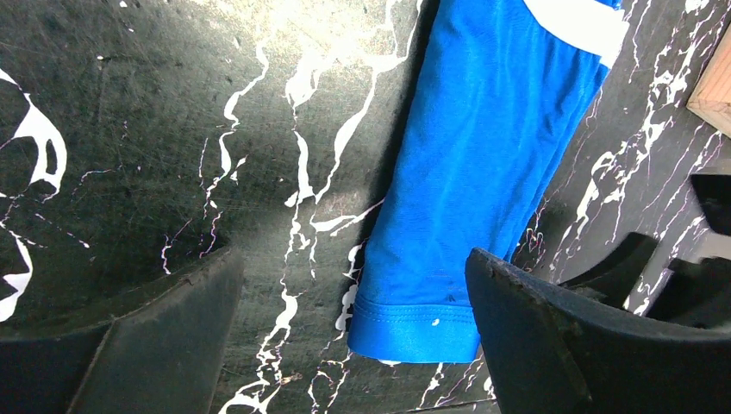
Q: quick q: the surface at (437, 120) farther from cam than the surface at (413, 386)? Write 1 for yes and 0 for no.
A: 0
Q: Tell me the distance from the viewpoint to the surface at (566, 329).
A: By my estimate, the surface at (566, 329) is 3.1 inches from the camera.
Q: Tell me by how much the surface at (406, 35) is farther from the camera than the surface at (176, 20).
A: With the surface at (176, 20) set to zero depth, the surface at (406, 35) sits at 1.4 inches.
